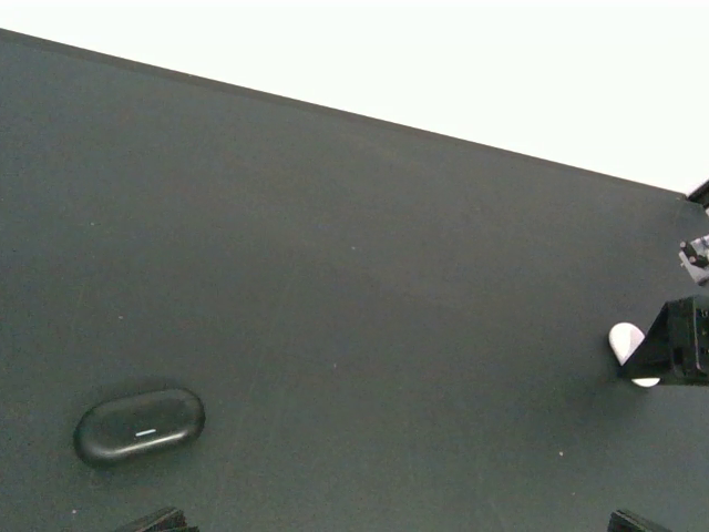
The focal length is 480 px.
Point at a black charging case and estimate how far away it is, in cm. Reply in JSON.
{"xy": [143, 423], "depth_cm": 26.8}
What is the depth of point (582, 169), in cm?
69.9
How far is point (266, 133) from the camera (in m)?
0.473
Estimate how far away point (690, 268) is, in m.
0.428
